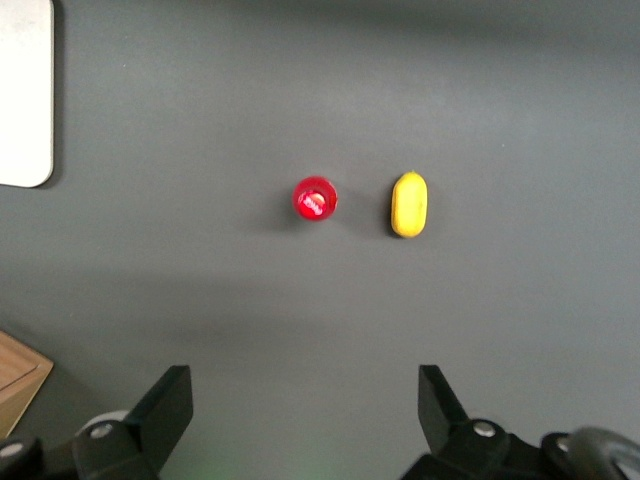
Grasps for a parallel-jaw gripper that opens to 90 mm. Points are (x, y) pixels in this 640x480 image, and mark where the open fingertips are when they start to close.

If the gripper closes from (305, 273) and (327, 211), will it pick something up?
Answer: No

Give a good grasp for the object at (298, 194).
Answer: [[283, 194], [341, 202]]

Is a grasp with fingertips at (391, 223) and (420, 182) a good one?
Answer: No

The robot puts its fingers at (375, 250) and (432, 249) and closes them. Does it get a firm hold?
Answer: No

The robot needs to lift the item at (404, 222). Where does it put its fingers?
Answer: [[382, 204], [427, 204]]

